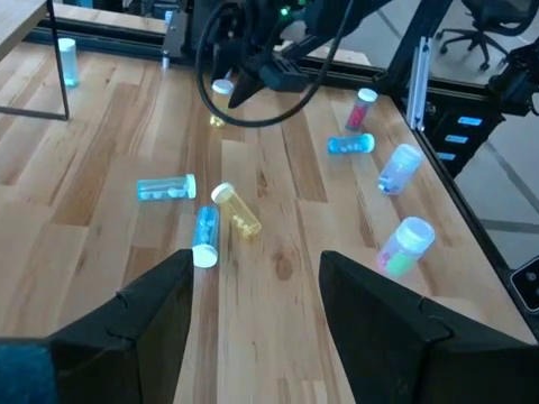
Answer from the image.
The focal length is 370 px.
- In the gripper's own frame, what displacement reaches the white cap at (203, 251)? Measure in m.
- left by 0.036 metres, down by 0.102 metres, forward by 0.209 metres
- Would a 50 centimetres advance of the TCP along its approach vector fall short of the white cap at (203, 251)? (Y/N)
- N
